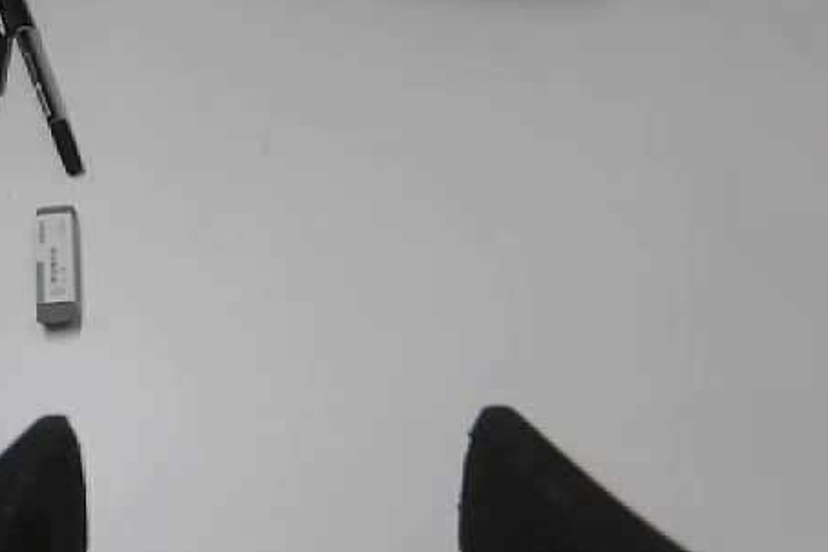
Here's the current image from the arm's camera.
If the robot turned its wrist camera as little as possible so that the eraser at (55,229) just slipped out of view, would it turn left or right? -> Right
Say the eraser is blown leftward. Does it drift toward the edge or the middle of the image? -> The edge
